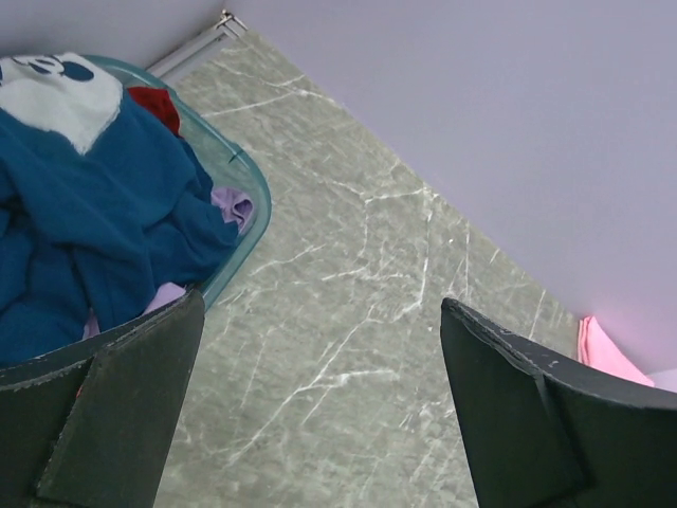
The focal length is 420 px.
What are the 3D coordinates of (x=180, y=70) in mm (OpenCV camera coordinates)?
(-219, -260, 574)

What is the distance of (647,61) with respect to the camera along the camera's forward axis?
21.44 inches

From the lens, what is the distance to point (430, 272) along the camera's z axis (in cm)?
69.1

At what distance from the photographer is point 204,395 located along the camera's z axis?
412 millimetres

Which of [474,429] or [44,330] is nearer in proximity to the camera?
[474,429]

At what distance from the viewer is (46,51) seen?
0.376m

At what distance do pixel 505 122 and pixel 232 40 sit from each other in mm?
459

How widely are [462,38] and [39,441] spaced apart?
0.683 metres

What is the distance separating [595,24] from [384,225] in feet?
1.277

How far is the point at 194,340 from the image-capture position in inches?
5.62

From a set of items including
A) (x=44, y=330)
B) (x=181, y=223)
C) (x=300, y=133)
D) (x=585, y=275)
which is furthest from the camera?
(x=585, y=275)

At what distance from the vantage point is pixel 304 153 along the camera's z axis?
25.10 inches

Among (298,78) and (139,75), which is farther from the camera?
(298,78)

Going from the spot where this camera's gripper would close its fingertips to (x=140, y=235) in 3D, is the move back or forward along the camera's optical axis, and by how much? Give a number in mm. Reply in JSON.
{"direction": "forward", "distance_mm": 162}

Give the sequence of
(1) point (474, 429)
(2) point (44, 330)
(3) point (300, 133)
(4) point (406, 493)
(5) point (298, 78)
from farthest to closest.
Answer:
1. (5) point (298, 78)
2. (3) point (300, 133)
3. (4) point (406, 493)
4. (2) point (44, 330)
5. (1) point (474, 429)

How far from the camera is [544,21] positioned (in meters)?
0.555

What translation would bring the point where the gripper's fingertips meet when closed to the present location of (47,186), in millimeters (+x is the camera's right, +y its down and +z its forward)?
(-181, -63, 115)

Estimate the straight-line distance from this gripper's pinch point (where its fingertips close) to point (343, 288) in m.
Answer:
0.423

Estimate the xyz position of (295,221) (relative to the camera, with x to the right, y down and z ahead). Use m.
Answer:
(-0.057, -0.048, 0.572)

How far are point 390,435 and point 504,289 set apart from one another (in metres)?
0.412

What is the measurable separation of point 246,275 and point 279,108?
0.300m

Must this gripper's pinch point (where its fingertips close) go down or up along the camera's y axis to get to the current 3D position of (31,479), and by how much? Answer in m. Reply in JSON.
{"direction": "down", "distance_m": 0.020}

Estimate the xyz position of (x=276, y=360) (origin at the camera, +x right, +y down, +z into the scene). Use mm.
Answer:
(-69, 118, 471)

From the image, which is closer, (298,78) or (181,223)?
(181,223)

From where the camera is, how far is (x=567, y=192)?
71.4 cm

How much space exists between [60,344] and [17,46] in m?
0.254

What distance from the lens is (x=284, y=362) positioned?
475mm
